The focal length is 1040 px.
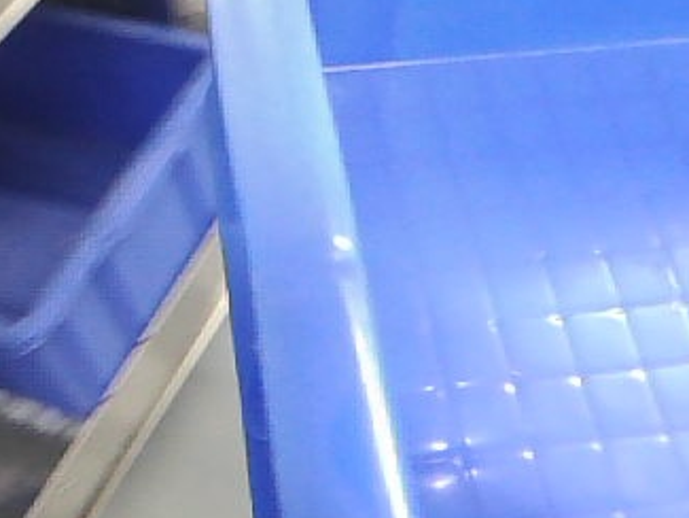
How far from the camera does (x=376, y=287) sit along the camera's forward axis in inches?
15.65

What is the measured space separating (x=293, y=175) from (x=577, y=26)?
0.274 m

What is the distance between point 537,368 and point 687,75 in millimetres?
124

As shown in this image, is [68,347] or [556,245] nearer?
[556,245]

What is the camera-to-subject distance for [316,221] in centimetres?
12.8

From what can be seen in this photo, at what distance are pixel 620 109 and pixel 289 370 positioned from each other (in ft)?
0.947

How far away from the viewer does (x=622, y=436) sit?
0.298 metres

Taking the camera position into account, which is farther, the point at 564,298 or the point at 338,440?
the point at 564,298

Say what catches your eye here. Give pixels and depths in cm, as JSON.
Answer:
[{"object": "blue bin", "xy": [681, 311], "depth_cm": 32.2}]

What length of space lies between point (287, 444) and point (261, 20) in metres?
0.073

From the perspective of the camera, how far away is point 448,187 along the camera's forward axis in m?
0.363

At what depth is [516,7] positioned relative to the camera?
0.383 metres

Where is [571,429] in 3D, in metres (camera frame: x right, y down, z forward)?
(0.066, 0.049, 0.299)

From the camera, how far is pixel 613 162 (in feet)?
1.195

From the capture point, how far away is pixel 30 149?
3.823ft

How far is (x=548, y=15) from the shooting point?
380mm

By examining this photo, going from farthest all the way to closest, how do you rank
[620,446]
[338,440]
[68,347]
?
[68,347]
[620,446]
[338,440]

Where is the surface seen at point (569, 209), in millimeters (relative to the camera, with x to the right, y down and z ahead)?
(75, -17, 350)
